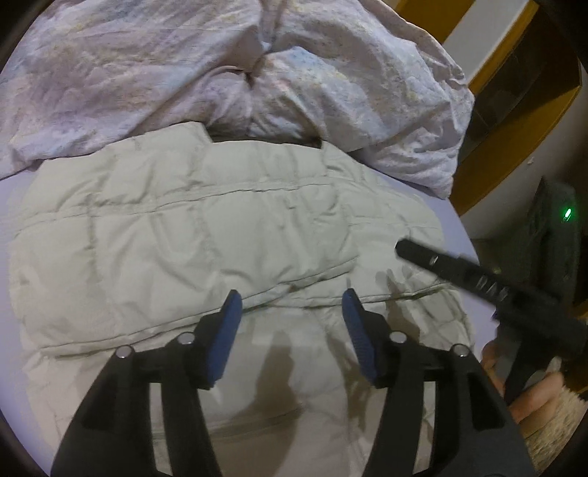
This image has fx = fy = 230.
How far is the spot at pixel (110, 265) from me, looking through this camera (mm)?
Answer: 148
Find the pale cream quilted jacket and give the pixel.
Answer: (206, 235)
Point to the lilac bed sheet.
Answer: (454, 228)
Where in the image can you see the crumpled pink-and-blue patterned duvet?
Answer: (183, 73)
